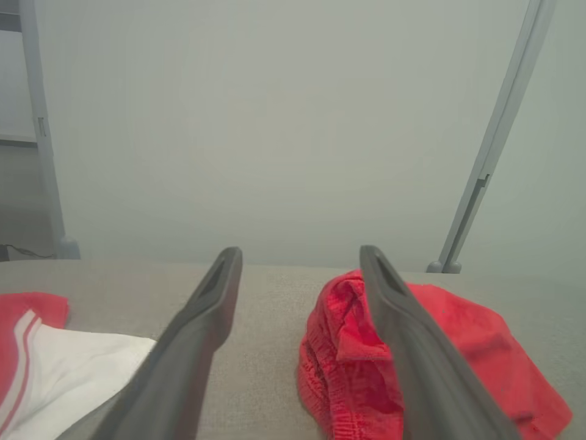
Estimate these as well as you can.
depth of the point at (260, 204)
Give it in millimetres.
Roughly 702 millimetres.
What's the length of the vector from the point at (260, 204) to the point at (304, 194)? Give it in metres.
0.106 metres
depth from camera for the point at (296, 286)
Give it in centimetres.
Its depth is about 39.8 centimetres.
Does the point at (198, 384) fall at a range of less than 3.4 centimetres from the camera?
no
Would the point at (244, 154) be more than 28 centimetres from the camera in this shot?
yes
